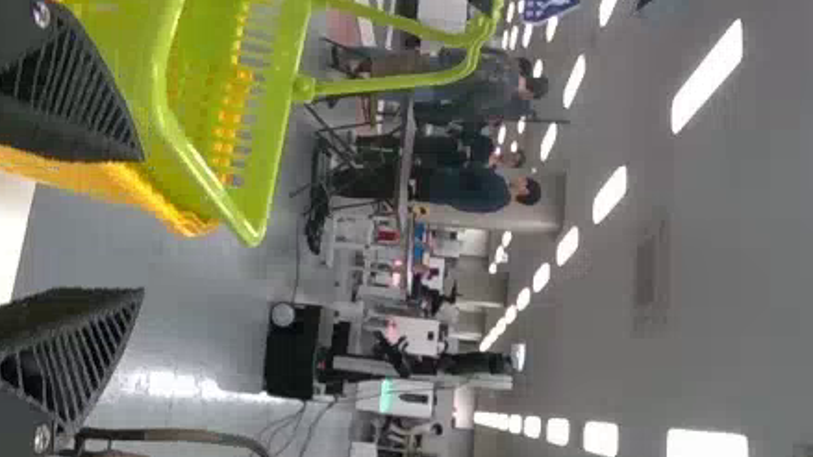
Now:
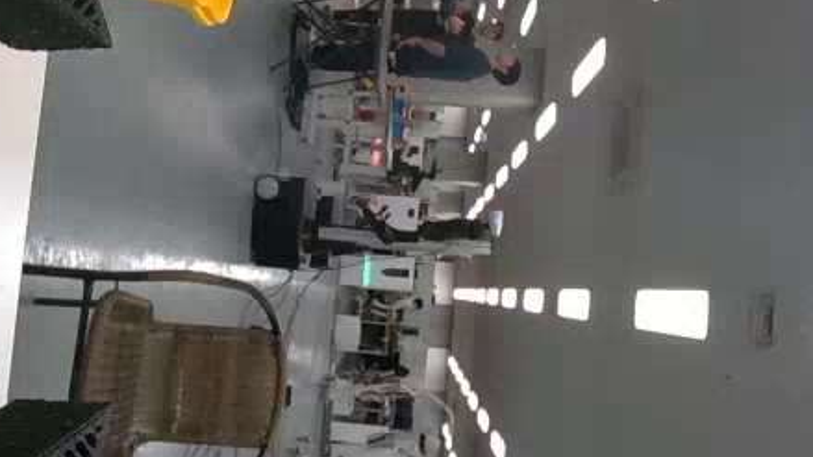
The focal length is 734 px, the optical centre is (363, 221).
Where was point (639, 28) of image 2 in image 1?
[661, 160]
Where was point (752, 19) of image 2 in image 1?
[776, 155]
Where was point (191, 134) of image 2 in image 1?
[207, 263]
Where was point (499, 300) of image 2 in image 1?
[521, 428]
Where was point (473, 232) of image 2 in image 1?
[493, 365]
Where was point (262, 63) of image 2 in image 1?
[282, 189]
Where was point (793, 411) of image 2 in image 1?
out of view
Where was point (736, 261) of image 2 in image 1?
[774, 406]
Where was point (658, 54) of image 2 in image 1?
[680, 185]
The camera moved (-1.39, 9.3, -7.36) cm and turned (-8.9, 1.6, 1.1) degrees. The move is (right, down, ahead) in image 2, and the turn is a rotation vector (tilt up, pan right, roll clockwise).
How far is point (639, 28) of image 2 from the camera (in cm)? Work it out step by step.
Same point in image 1: (661, 160)
Lens distortion: small
With the camera's turn undone = (661, 160) rotated by (8.9, -1.6, -1.1) degrees = (642, 38)
Parallax in y = 38 - 28 = 10 px
Pixels from centre = 38 - 221 = -183 px
Depth = (focal length · move down - pixels from centre · move ahead) / parallax = (734 · 9.3 - (-183) · (-7.36)) / 10 = (6826.2 - 1346.88) / 10 = 5479.32 / 10 = 547.9 cm
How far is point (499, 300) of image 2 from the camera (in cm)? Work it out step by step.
Same point in image 1: (521, 428)
Lens distortion: small
With the camera's turn undone = (521, 428) rotated by (8.9, -1.6, -1.1) degrees = (498, 306)
Parallax in y = 306 - 300 = 6 px, too small to triangulate
Depth ≈ 832.3 cm
